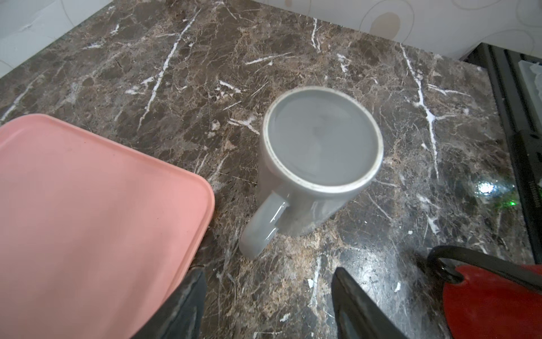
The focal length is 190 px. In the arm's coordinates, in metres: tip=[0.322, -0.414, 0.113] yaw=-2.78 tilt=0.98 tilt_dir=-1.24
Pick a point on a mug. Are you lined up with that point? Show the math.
Mug: pixel (320, 140)
Going straight down, the gripper lands at: (263, 280)
Gap right in the image ≈ 0.032 m
Gap up in the image ≈ 0.069 m
Image right, in the arm's axes = (cos(yaw), sin(yaw)) = (cos(-2.78), sin(-2.78)) = (-0.935, -0.354)
Image up, in the arm's axes = (-sin(yaw), cos(yaw)) = (0.354, -0.935)
Move = gap right * image right + gap up * image up = 0.032 * (-0.935, -0.354) + 0.069 * (0.354, -0.935) = (-0.005, -0.076) m
Goal = tip + move = (0.322, -0.414) + (-0.005, -0.076) = (0.317, -0.490) m
Length of the move = sqrt((-0.005)^2 + (-0.076)^2) = 0.076 m
Lined up (within 0.02 m)? 0.076 >= 0.02, so no
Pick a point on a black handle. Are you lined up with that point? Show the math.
Black handle: pixel (458, 252)
Going straight down, the gripper lands at: (263, 280)
Gap right in the image ≈ 0.164 m
Gap up in the image ≈ 0.017 m
Image right, in the arm's axes = (cos(yaw), sin(yaw)) = (cos(-2.78), sin(-2.78)) = (-0.935, -0.354)
Image up, in the arm's axes = (-sin(yaw), cos(yaw)) = (0.354, -0.935)
Move = gap right * image right + gap up * image up = 0.164 * (-0.935, -0.354) + 0.017 * (0.354, -0.935) = (-0.147, -0.074) m
Goal = tip + move = (0.322, -0.414) + (-0.147, -0.074) = (0.175, -0.488) m
Length of the move = sqrt((-0.147)^2 + (-0.074)^2) = 0.165 m
Lined up (within 0.02 m)? 0.165 >= 0.02, so no
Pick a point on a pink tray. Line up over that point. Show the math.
Pink tray: pixel (106, 214)
Going straight down, the gripper lands at: (263, 280)
Gap right in the image ≈ -0.160 m
Gap up in the image ≈ 0.056 m
Image right, in the arm's axes = (cos(yaw), sin(yaw)) = (cos(-2.78), sin(-2.78)) = (-0.935, -0.354)
Image up, in the arm's axes = (-sin(yaw), cos(yaw)) = (0.354, -0.935)
Move = gap right * image right + gap up * image up = -0.160 * (-0.935, -0.354) + 0.056 * (0.354, -0.935) = (0.169, 0.004) m
Goal = tip + move = (0.322, -0.414) + (0.169, 0.004) = (0.491, -0.410) m
Length of the move = sqrt(0.169^2 + 0.004^2) = 0.169 m
Lined up to begin with (within 0.02 m)? 0.169 >= 0.02, so no
